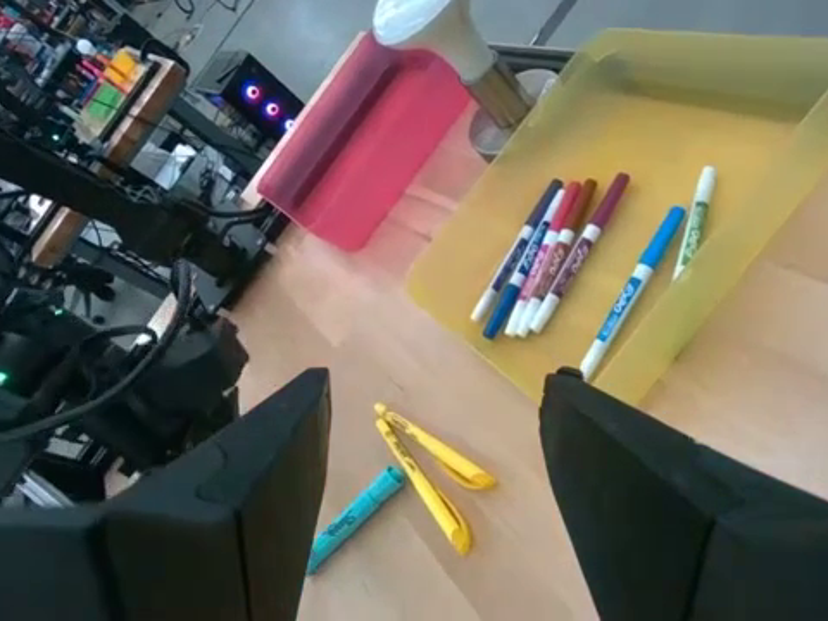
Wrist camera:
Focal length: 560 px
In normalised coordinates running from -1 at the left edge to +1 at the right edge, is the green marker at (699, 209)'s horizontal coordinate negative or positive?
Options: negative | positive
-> positive
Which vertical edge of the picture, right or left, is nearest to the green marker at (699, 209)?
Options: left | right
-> right
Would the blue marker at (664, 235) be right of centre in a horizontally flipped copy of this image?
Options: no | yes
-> no
